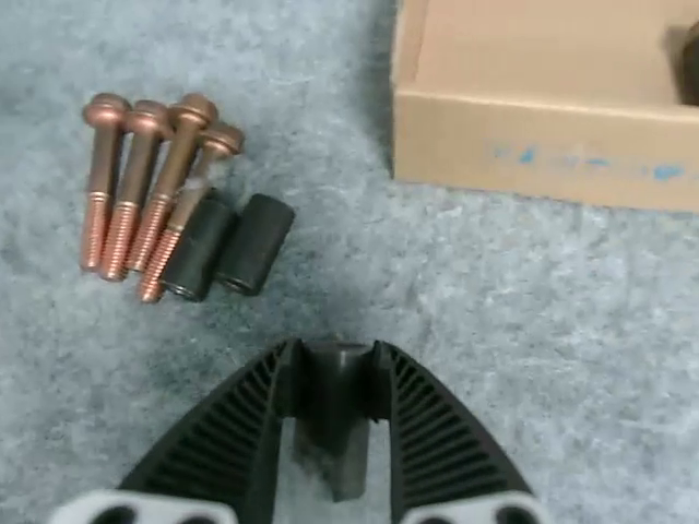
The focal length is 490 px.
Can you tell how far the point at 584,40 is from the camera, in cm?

about 21.3 centimetres

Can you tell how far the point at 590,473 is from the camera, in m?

about 0.147 metres

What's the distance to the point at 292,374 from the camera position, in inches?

about 4.1 inches

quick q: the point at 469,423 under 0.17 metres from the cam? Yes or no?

yes

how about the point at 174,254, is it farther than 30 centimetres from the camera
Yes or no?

no

